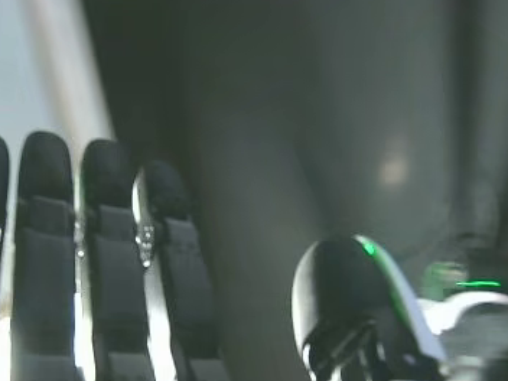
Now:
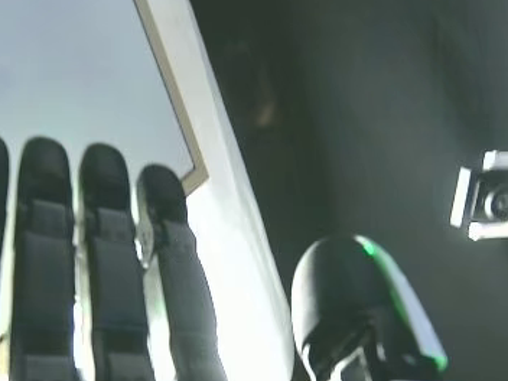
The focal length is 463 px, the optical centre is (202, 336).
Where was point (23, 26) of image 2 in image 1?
out of view
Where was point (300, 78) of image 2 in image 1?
[194, 164]
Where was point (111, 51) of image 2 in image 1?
[26, 121]
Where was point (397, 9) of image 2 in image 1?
[281, 124]
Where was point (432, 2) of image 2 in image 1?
[309, 125]
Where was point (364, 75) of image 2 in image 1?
[248, 173]
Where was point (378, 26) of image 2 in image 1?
[264, 135]
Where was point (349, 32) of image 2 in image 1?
[240, 134]
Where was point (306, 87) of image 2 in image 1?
[198, 173]
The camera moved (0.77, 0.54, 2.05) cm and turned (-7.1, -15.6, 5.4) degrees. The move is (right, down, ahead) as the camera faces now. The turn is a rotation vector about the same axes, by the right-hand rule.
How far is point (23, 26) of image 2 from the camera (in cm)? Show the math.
In image 1: out of view, so can't triangulate
Depth ≈ 22.3 cm
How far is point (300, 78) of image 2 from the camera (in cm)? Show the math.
In image 1: (194, 164)
Lens distortion: too large to triangulate
Depth ≈ 72.2 cm
